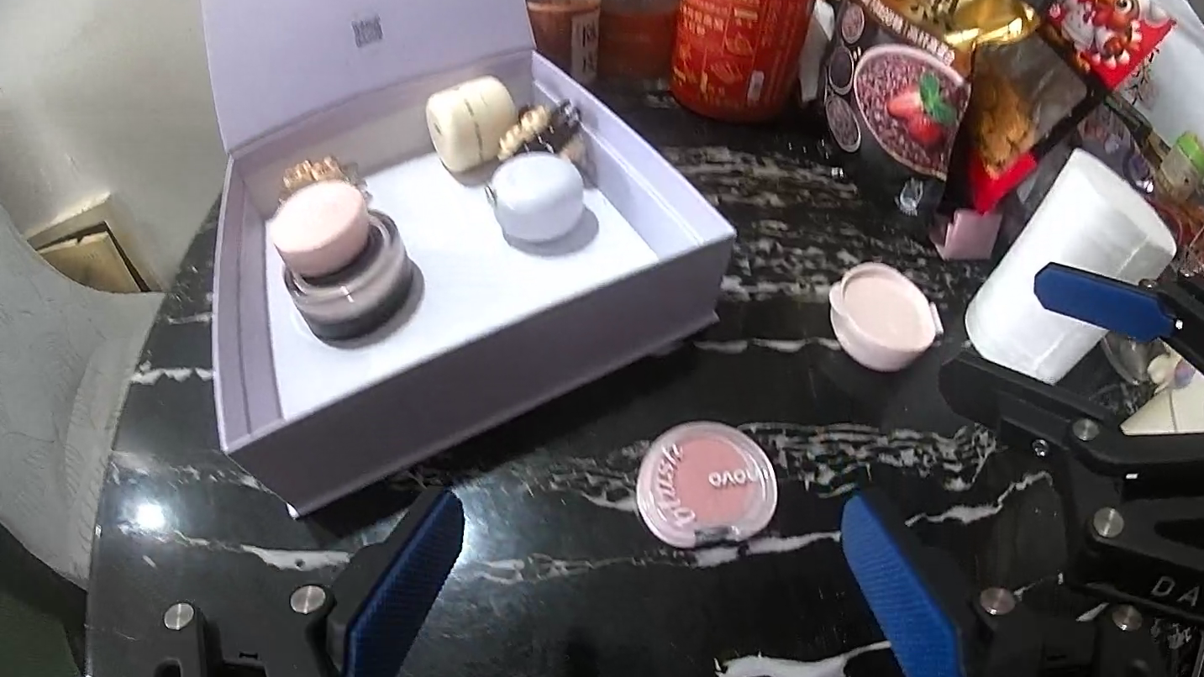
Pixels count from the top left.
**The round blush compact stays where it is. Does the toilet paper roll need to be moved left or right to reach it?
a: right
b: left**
b: left

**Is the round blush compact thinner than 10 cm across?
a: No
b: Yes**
b: Yes

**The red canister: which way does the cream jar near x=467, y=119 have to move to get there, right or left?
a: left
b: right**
b: right

